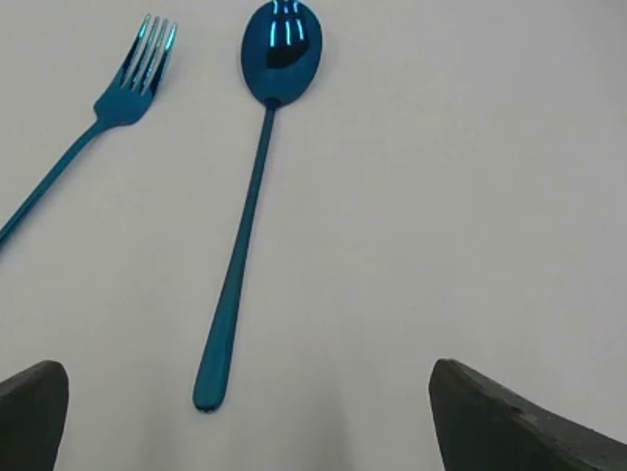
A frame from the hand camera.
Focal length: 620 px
In the photo, the fork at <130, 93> is found to the left of the gripper.
The separation between the fingertips and the blue spoon at <283, 38> measures 19 centimeters.
The remaining forward travel before the fingers are even with the fork is 18 centimeters.
